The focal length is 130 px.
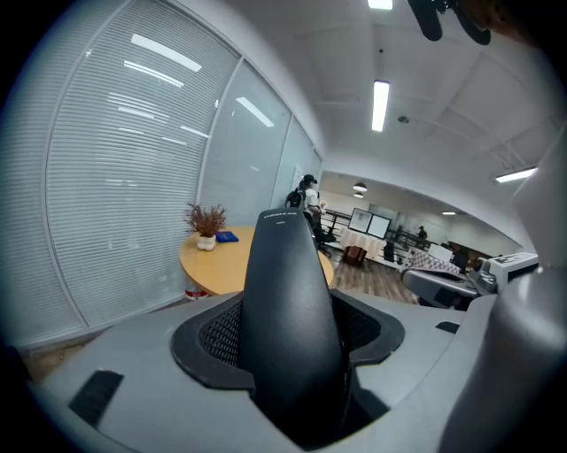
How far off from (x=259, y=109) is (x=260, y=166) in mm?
635

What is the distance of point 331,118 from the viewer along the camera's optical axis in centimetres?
286.4

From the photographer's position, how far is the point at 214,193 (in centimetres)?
107.8

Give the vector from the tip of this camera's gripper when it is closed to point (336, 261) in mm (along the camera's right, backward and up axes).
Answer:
(1058, -2555, -711)

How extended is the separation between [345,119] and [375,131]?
0.805m

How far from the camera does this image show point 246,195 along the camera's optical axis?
56.14 inches

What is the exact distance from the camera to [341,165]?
312.7 centimetres

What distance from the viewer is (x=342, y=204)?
435.6cm

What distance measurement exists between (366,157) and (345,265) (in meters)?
2.666

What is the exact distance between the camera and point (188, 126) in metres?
0.681

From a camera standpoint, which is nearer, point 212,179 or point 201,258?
point 201,258

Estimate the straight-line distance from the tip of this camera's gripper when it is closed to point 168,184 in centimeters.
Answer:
106.8

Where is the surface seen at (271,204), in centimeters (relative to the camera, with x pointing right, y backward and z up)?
(-20.2, -190.8, 29.7)

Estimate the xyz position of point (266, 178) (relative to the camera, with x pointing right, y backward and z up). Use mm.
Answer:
(-243, -1617, 593)

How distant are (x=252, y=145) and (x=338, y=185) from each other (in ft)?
12.388

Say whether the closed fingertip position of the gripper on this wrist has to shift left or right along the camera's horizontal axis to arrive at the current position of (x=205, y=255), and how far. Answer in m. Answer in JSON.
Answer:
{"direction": "left", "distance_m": 0.421}

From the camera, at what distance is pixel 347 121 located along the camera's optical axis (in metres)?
2.714

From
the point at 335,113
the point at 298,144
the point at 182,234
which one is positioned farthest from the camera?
the point at 335,113

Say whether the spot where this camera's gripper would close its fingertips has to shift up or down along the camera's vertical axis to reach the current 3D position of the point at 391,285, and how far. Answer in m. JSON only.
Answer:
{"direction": "down", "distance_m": 1.090}

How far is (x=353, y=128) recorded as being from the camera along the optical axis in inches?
111.17

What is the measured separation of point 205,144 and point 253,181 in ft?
2.200

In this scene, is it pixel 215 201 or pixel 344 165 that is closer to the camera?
pixel 215 201

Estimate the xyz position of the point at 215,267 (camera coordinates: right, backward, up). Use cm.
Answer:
(-31.7, -55.3, -19.3)

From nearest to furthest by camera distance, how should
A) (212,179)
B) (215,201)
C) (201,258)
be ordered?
1. (201,258)
2. (212,179)
3. (215,201)

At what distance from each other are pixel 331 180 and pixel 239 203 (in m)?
3.840

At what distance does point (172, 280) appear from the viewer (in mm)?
897
